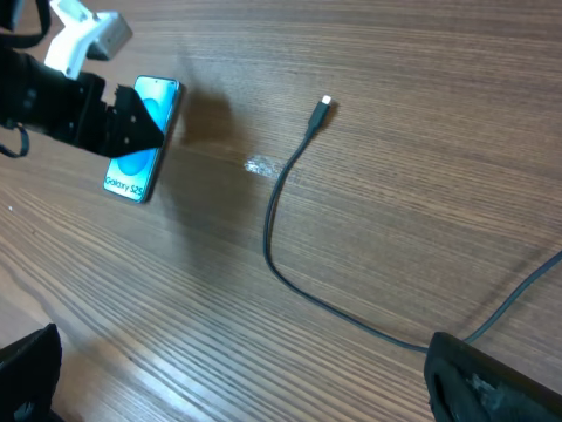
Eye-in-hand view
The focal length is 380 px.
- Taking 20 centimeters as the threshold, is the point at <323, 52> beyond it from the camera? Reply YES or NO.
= YES
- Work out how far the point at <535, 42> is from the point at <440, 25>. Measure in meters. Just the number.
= 0.071
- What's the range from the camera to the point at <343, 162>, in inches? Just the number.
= 13.7
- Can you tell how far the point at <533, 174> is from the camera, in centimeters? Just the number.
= 29.7
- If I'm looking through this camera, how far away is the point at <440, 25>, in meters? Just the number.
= 0.335
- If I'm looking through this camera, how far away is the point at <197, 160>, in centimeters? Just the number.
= 40.3
